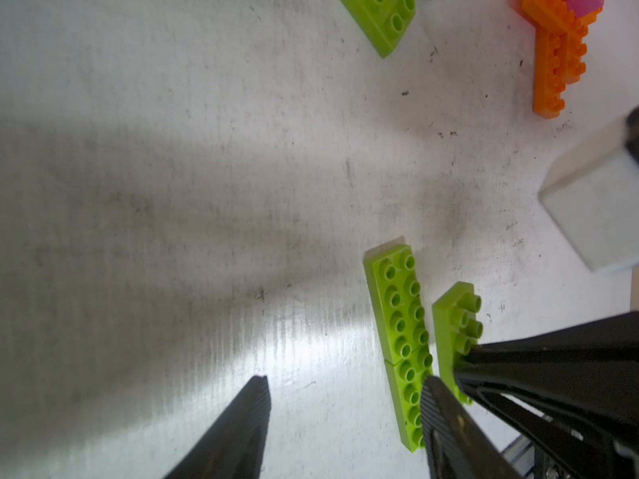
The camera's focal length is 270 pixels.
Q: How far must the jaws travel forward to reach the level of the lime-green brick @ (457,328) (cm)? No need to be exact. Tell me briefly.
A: 6 cm more.
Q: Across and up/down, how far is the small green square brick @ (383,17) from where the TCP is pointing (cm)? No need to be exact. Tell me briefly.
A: Roughly 2 cm right and 12 cm up.
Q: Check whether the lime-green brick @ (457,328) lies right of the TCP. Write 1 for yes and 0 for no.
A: 1
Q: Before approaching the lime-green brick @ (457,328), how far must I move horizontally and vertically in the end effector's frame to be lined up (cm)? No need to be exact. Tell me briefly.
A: Move the gripper 7 cm right and 3 cm down.
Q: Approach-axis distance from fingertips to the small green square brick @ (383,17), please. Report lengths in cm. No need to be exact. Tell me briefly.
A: Approx. 12 cm.
